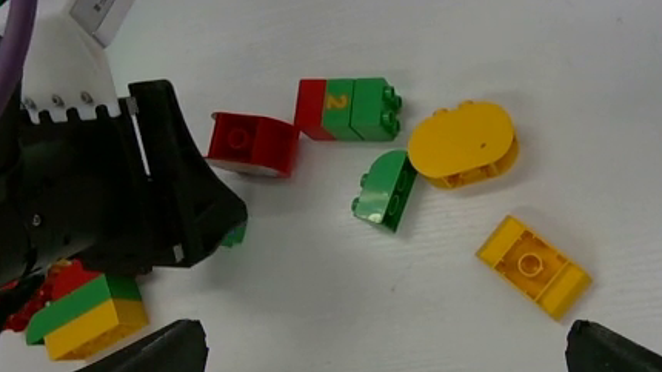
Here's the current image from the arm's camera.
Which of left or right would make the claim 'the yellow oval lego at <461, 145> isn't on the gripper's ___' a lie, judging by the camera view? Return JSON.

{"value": "right"}

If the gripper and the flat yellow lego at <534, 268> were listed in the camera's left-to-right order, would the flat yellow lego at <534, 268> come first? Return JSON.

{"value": "no"}

